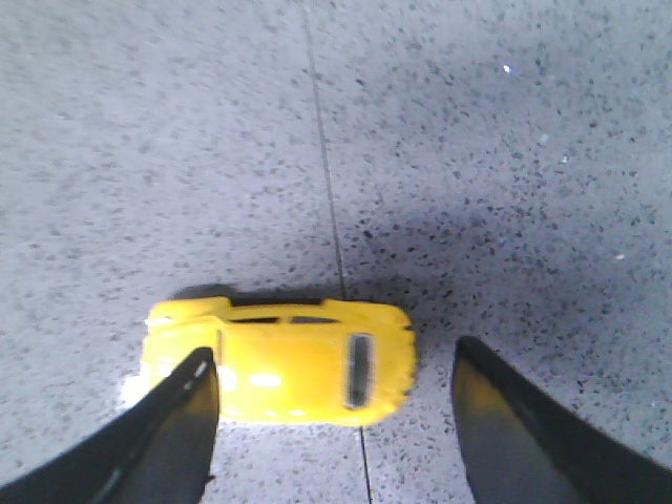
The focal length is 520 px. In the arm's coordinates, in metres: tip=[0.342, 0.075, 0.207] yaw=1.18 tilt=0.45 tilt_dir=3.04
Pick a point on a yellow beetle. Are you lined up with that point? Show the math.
Yellow beetle: at (279, 363)
Spot straight below the gripper: (369, 344)
Gap right in the image ≈ -0.029 m
Gap up in the image ≈ -0.005 m
Image right, in the arm's axes = (cos(yaw), sin(yaw)) = (cos(1.18), sin(1.18)) = (0.381, 0.925)
Image up, in the arm's axes = (-sin(yaw), cos(yaw)) = (-0.925, 0.381)
Move = gap right × image right + gap up × image up = -0.029 × (0.381, 0.925) + (-0.005) × (-0.925, 0.381) = (-0.006, -0.029) m
New position = tip + move = (0.342, 0.075) + (-0.006, -0.029) = (0.336, 0.046) m
Distance to move = √((-0.006)² + (-0.029)²) = 0.030 m
Lined up (within 0.02 m)? 0.030 ≥ 0.02, so no
